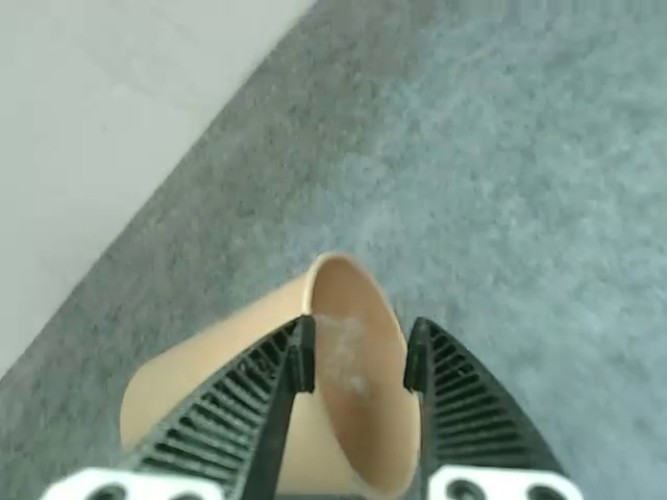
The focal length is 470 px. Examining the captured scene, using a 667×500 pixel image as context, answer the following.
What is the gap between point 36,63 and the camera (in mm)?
350

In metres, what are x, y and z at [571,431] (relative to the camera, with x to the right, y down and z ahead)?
(0.094, 0.074, 0.194)

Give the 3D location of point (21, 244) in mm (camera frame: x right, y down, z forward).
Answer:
(-264, -5, 388)

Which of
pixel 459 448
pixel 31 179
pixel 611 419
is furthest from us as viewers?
pixel 31 179

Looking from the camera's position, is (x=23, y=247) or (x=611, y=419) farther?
(x=23, y=247)

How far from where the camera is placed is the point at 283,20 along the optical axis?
469 millimetres

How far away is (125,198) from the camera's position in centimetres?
43.4

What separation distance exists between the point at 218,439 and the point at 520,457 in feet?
0.184

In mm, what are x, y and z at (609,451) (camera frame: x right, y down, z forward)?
(104, 79, 184)

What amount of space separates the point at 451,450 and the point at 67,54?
40.4 cm

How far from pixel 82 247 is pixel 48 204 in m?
0.050

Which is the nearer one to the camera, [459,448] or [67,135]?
[459,448]

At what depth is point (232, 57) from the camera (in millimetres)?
451

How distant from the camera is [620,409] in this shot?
7.39 inches

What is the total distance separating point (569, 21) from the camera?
278 millimetres

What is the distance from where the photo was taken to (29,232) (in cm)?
38.9

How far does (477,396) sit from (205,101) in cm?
42.3

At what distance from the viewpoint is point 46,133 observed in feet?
1.219

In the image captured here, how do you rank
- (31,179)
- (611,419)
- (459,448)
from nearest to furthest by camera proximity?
(459,448), (611,419), (31,179)

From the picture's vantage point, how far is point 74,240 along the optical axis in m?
0.417
